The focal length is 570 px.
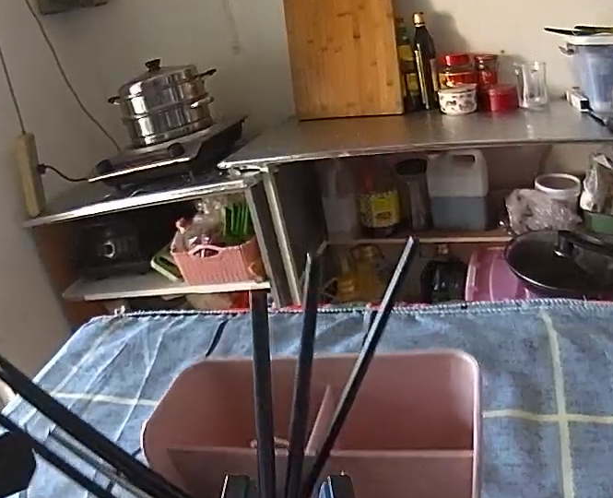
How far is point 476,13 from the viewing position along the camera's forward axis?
55.36 inches

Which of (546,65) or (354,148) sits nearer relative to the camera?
(354,148)

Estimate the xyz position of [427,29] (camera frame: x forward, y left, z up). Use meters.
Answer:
(1.464, -0.330, 0.616)

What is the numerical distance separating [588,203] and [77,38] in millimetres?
1620

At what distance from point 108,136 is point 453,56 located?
113.1cm

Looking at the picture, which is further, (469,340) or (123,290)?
(123,290)

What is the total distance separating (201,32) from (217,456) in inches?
63.90

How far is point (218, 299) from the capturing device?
1.724 metres

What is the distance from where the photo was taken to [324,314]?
0.587 meters

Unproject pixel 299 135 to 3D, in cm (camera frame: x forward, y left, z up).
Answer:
(144.2, 1.7, 29.4)

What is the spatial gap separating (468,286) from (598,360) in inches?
38.52

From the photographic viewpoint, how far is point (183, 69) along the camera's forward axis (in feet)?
4.708

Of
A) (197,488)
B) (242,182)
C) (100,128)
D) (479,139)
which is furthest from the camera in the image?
(100,128)

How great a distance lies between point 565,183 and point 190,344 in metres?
1.253

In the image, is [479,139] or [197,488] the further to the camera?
[479,139]

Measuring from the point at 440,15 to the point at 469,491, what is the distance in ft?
4.812

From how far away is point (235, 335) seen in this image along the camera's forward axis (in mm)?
578

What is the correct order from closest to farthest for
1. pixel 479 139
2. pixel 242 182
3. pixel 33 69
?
pixel 479 139 < pixel 242 182 < pixel 33 69

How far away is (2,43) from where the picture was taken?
4.604 feet

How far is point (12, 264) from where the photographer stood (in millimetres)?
1452

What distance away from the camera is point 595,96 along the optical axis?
3.975 feet

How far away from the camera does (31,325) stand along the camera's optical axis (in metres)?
1.513

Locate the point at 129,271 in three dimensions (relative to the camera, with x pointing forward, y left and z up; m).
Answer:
(1.593, 0.511, -0.056)
